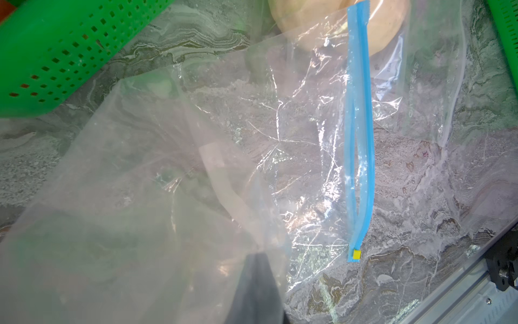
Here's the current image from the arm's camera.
By how much should the gripper move forward to bring its tips level with the bag at (196, 168) (cm)?

10.1 cm along the approach axis.

What lateral offset separates the bag at (196, 168) from the gripper's fingertips (cm)?

Best guess: 6.3 cm left.

